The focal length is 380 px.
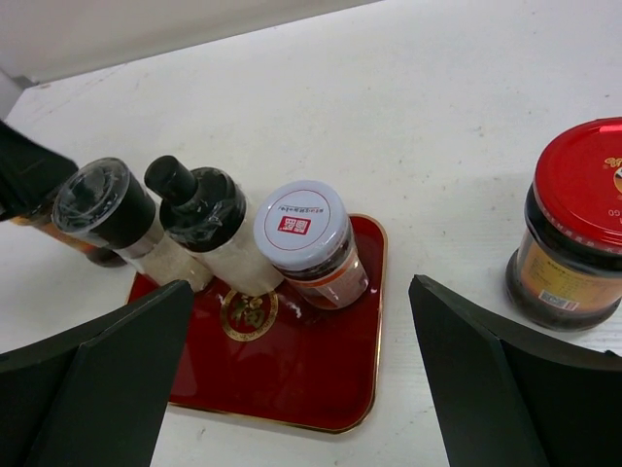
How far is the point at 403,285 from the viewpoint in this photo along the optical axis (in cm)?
30.4

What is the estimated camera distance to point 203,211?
247 millimetres

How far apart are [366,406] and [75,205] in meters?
0.241

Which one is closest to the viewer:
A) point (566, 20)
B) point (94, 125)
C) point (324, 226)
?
point (324, 226)

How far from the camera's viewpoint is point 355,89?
16.84 inches

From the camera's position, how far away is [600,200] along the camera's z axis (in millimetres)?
156

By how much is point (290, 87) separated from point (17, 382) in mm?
453

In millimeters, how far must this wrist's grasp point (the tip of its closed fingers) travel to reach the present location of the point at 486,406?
80

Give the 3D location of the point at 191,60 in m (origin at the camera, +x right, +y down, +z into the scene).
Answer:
(-0.179, -0.261, 0.564)

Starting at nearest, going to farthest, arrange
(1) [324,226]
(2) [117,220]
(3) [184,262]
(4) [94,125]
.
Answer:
(1) [324,226] < (2) [117,220] < (3) [184,262] < (4) [94,125]

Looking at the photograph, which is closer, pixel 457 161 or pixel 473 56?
pixel 457 161

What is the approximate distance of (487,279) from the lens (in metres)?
0.286

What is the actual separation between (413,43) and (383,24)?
2.29 inches

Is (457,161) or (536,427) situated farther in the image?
(457,161)

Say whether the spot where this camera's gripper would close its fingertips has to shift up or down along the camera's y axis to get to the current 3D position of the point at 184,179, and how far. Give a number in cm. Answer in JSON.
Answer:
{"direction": "up", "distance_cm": 5.4}

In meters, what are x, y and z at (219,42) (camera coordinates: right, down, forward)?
(-0.139, -0.289, 0.565)

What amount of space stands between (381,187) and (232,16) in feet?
1.324

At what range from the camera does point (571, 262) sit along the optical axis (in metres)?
0.173

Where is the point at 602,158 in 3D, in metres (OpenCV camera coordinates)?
(0.126, -0.034, 0.164)

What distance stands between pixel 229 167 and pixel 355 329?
23.6 centimetres

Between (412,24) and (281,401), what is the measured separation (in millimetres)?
434

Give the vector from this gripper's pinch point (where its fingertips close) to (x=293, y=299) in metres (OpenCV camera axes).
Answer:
(-0.011, 0.034, 0.176)

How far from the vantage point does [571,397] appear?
56mm

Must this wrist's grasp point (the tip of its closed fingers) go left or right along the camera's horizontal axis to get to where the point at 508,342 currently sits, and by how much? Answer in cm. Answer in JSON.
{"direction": "right", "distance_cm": 4.7}

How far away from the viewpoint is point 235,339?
32.5cm

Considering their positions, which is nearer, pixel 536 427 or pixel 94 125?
pixel 536 427

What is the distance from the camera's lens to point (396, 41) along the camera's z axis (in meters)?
0.446
